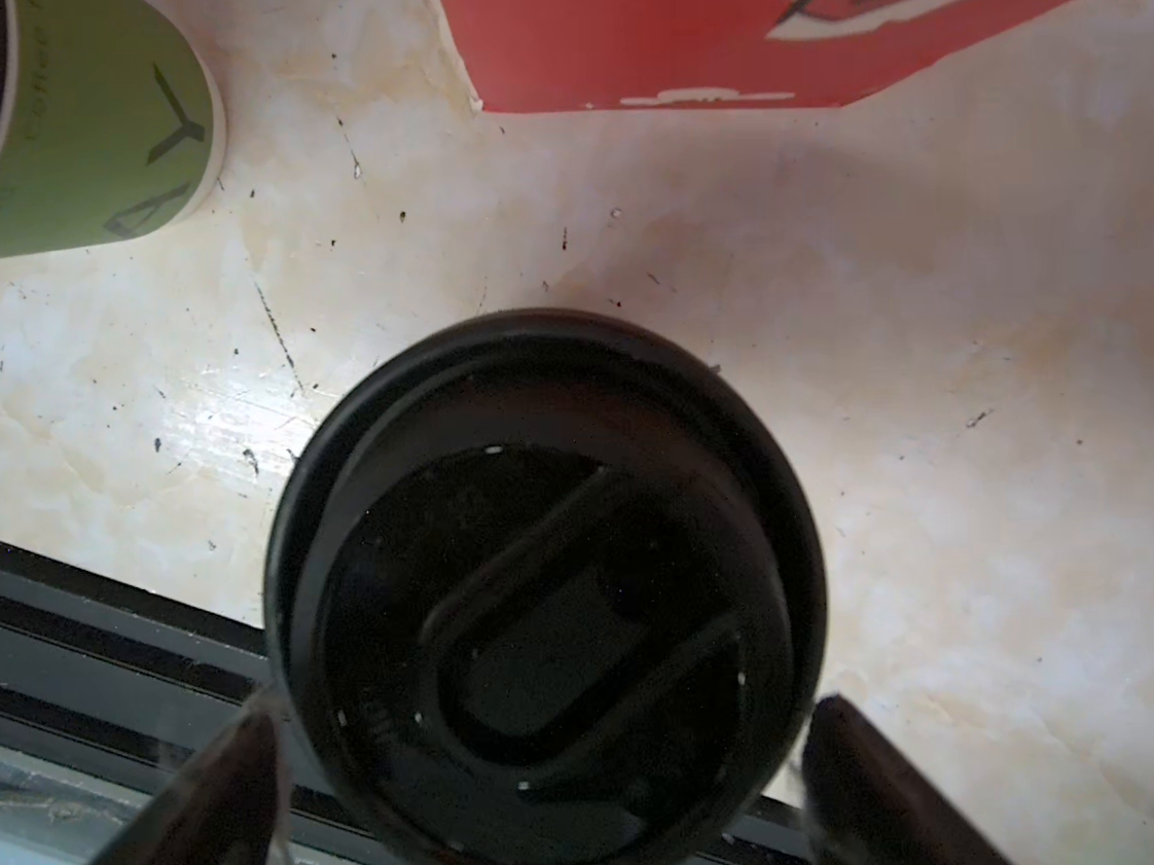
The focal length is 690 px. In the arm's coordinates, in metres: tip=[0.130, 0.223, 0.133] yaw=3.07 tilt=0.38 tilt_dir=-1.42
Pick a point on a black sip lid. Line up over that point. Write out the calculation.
Black sip lid: pixel (547, 575)
Where the gripper would land: (538, 723)
Gap right in the picture: about 0.002 m
Gap up in the picture: about 0.020 m
Picture right, in the arm's axes = (cos(yaw), sin(yaw)) = (cos(3.07), sin(3.07)) = (-0.997, 0.072)
Picture up, in the arm's axes = (-sin(yaw), cos(yaw)) = (-0.072, -0.997)
Move = gap right * picture right + gap up * picture up = 0.002 * (-0.997, 0.072) + 0.020 * (-0.072, -0.997) = (-0.003, -0.020) m
New position = tip + move = (0.130, 0.223) + (-0.003, -0.020) = (0.127, 0.203) m
Distance to move = sqrt((-0.003)^2 + (-0.020)^2) = 0.02022 m
Lined up before moving (within 0.02 m)? 0.02022 >= 0.02, so no
